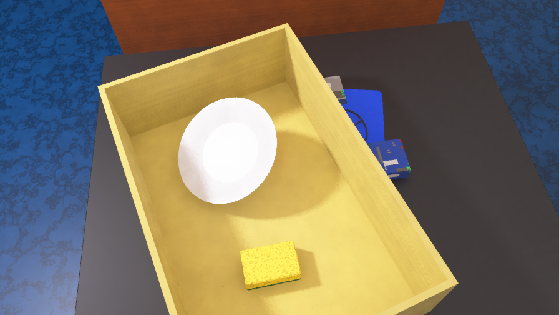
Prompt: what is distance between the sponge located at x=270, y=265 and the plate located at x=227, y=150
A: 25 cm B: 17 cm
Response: A

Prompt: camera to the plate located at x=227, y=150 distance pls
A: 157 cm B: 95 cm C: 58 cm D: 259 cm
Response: B

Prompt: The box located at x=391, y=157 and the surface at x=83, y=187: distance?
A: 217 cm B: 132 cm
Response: B

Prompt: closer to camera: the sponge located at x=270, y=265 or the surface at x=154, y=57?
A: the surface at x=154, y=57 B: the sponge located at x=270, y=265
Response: B

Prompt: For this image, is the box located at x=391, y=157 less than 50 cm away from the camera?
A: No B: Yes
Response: A

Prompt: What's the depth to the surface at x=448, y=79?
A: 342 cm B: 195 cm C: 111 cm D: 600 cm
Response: C

